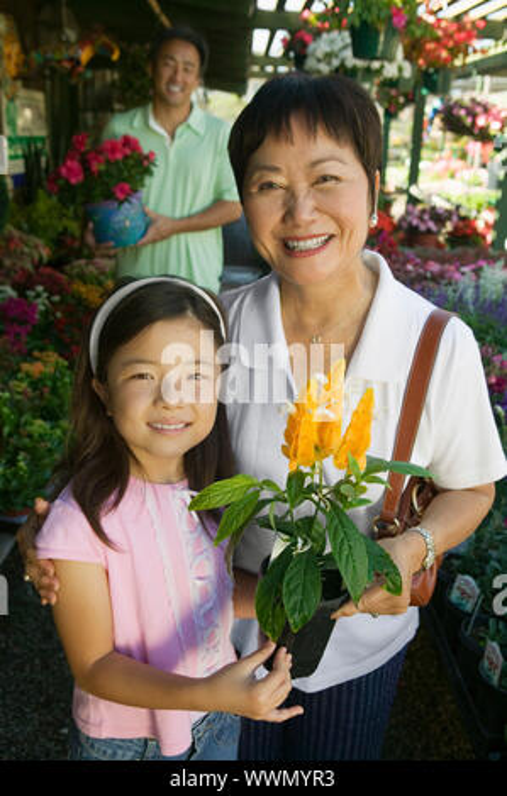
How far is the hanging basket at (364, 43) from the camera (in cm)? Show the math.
Opposite edges: (364, 21), (364, 60)
Real size ≈ 25.6 cm
Size in the image = 60 - 21 = 39 px
Focal length ≈ 700 px
Depth = focal length × real size / size in the image = 700 × 25.6 / 39 = 459.5 cm
